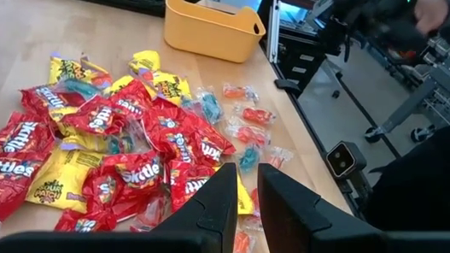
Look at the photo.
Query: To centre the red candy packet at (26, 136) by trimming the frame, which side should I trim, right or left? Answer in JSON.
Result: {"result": "right"}
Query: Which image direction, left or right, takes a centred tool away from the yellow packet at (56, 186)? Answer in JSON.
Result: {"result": "right"}
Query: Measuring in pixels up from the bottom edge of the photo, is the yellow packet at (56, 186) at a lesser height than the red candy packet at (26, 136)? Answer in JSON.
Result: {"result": "yes"}
